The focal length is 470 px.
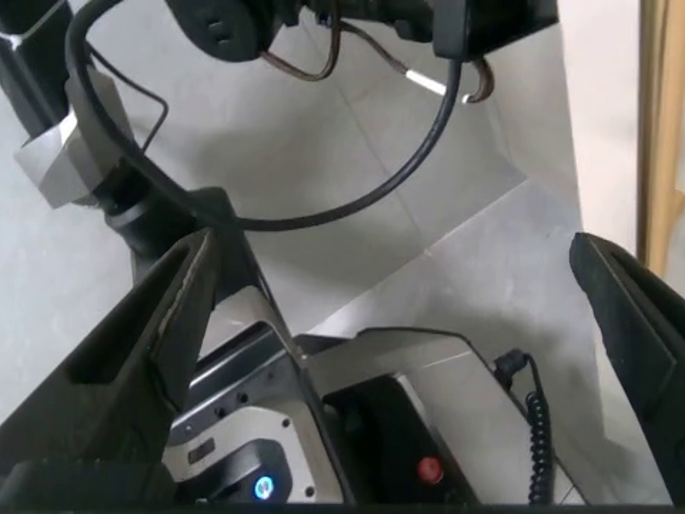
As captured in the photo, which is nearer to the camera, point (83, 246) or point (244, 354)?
point (244, 354)

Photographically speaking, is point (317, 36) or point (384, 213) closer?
point (317, 36)

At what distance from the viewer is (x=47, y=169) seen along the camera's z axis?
17.46 inches

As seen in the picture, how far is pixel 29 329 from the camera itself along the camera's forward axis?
84.7cm

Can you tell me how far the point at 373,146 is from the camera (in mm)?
793

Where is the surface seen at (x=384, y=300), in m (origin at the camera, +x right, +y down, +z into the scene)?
(0.099, 0.099, 1.055)

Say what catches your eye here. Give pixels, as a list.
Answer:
- handle (664,129)

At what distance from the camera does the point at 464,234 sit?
0.984m

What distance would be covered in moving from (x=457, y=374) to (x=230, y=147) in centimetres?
48.9

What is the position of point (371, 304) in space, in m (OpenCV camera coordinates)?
(0.071, 0.110, 1.074)

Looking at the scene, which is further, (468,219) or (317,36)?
(468,219)

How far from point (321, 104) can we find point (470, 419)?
0.518m

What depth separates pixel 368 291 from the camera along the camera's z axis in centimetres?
109.2

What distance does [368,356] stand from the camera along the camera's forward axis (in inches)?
29.82

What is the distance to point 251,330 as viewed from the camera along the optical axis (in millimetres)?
475

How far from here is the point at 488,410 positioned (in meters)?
0.655

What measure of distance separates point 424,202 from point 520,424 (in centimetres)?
47.7

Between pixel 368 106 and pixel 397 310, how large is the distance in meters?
0.463
